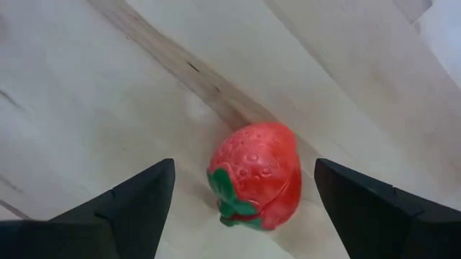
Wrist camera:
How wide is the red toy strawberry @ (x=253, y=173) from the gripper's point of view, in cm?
around 3.9 centimetres
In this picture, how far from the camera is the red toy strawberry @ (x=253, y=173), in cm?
around 9.2 centimetres
